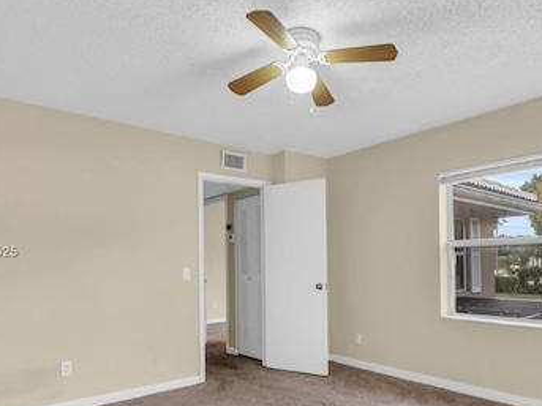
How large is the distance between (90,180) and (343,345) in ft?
10.3

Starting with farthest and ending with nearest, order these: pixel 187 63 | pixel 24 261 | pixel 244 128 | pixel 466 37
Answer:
pixel 244 128, pixel 24 261, pixel 187 63, pixel 466 37

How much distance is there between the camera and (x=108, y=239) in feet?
12.7

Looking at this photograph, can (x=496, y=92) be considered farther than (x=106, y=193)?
No

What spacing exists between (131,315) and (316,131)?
2466 millimetres

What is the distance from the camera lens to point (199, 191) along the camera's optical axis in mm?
4445

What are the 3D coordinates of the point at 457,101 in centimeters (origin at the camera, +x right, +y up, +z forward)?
(154, 81, 334)

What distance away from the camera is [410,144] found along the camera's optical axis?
167 inches

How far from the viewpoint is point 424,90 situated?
316 cm

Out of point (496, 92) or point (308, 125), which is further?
point (308, 125)

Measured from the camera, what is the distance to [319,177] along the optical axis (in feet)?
16.8

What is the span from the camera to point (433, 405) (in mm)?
3159

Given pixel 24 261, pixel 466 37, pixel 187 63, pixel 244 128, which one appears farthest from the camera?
pixel 244 128

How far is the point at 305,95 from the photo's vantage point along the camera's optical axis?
11.0 feet

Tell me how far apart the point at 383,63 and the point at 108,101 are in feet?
7.13

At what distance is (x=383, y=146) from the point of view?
454cm

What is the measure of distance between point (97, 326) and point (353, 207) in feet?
9.46

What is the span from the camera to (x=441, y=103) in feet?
11.1

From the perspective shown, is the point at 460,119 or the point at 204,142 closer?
the point at 460,119

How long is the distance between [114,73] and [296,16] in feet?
4.65

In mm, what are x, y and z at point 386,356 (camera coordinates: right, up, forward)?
(1261, -1657, 4187)

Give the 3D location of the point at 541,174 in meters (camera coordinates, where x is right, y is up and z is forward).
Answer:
(2.28, 0.24, 3.28)

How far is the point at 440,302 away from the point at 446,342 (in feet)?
1.24
